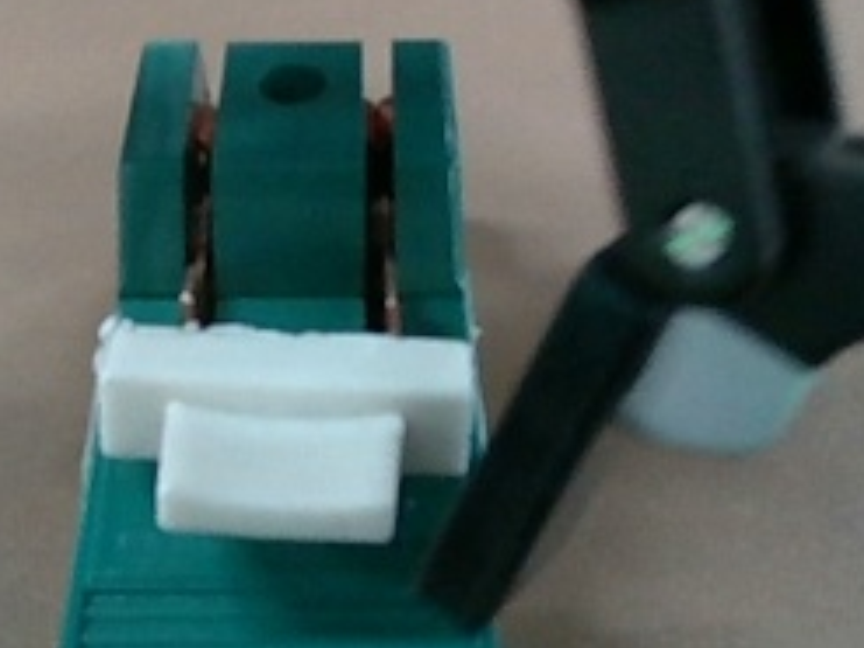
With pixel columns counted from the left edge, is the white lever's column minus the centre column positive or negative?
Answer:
Negative
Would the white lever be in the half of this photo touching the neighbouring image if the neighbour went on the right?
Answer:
No
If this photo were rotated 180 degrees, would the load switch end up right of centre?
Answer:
Yes
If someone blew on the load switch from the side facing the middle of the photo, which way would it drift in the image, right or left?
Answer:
Left
